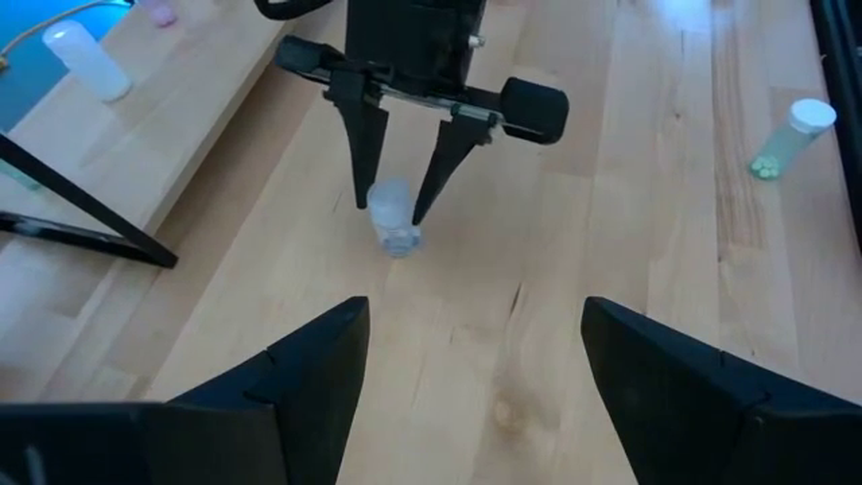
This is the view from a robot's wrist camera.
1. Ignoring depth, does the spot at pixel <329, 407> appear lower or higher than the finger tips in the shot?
In the shot, the spot at pixel <329, 407> appears lower than the finger tips.
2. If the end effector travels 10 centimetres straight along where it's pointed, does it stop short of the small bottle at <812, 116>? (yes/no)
yes
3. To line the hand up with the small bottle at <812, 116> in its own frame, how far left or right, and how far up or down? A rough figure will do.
You'd move 25 centimetres to the right and 4 centimetres up.
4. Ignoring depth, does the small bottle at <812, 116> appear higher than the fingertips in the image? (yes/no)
Yes.
